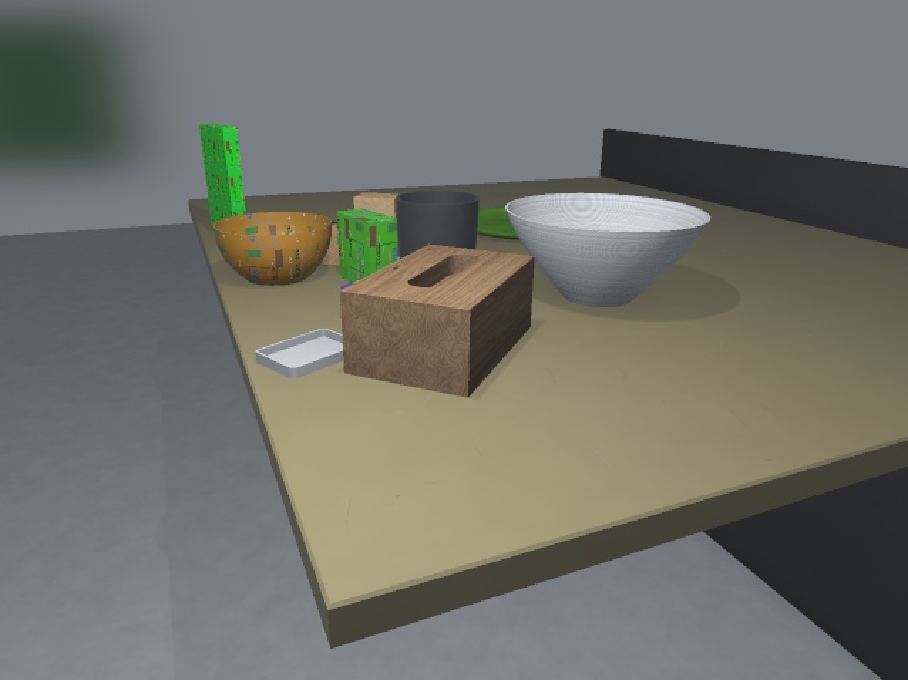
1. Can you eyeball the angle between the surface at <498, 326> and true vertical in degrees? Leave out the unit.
0
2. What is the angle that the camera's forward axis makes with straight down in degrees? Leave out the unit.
68
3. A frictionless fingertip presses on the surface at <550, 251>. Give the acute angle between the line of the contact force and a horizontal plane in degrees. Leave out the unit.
33
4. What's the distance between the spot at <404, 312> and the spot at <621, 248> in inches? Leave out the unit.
10.2
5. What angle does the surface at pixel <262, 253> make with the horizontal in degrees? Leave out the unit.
78
